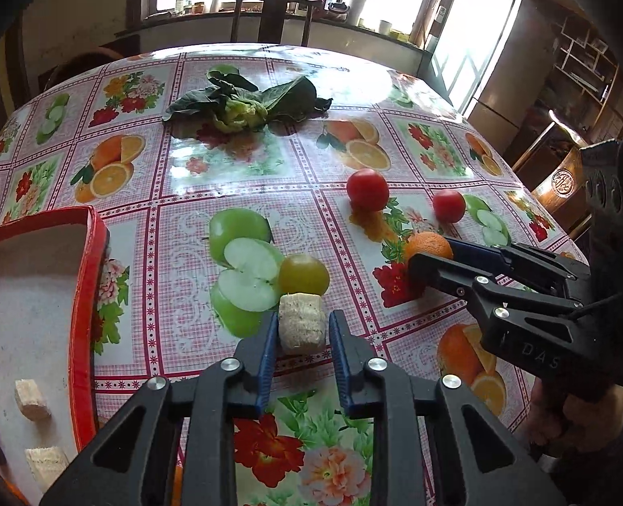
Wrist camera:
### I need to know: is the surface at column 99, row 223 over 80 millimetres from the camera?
Yes.

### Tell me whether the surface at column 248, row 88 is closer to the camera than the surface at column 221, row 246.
No.

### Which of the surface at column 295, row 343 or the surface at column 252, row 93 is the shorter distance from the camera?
The surface at column 295, row 343.

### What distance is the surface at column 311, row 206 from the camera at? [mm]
180 millimetres.

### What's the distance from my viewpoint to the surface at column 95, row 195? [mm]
143 millimetres.

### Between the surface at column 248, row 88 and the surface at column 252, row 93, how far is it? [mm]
10 millimetres.

